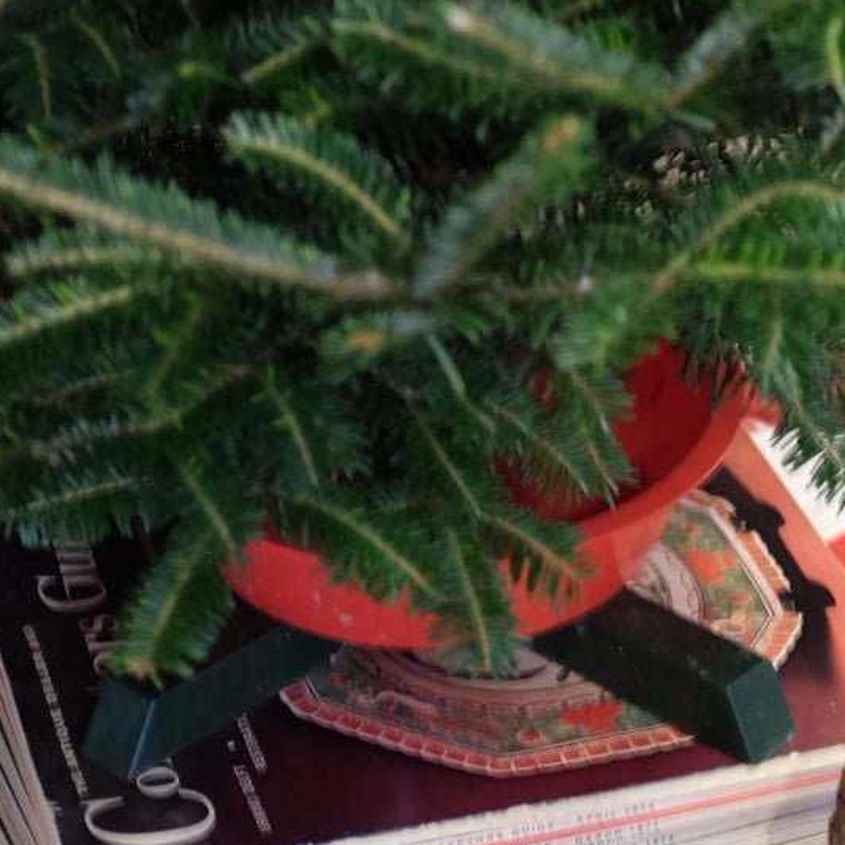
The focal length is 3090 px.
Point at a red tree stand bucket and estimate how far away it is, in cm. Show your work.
Position in the image: (600, 526)
Opposite edges: (291, 629), (736, 423)
Size in the image = √((736 − 291)² + (629 − 423)²) = 490 px
True size ≈ 14.9 cm
Distance from the camera = focal length × true size ÷ size in the image = 3090 × 14.9 ÷ 490 = 94.0 cm
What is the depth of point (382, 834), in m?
0.94
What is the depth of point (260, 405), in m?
0.77
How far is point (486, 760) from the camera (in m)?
0.97
